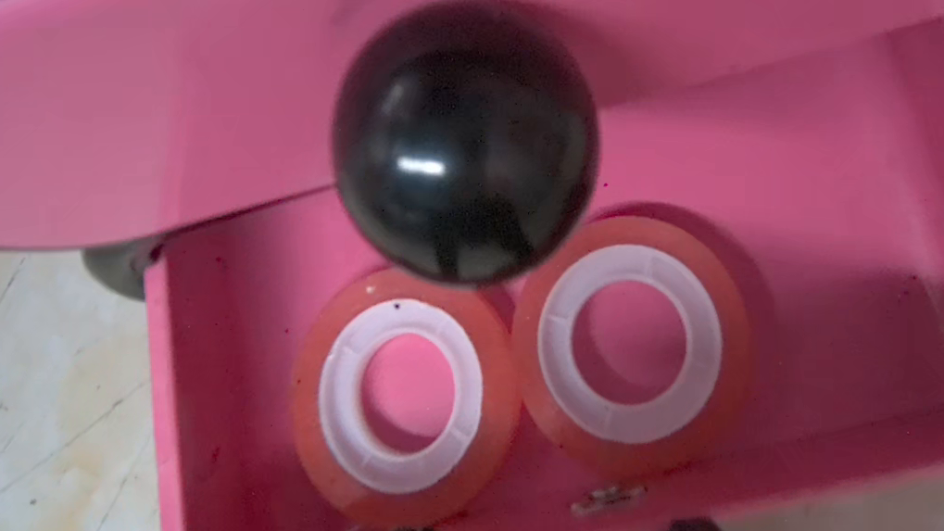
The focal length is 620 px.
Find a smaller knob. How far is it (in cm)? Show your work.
Pixel: (466, 121)
Edge pixels: (333, 142), (597, 142)
Size in the image = 597 - 333 = 264 px
Physical size: about 2.8 cm
Distance = focal length * physical size / size in the image = 620 * 2.8 / 264 = 6.6 cm
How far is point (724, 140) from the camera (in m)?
0.129
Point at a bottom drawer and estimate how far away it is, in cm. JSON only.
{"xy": [849, 171], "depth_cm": 12.6}
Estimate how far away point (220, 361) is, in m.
0.136
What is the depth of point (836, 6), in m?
0.081
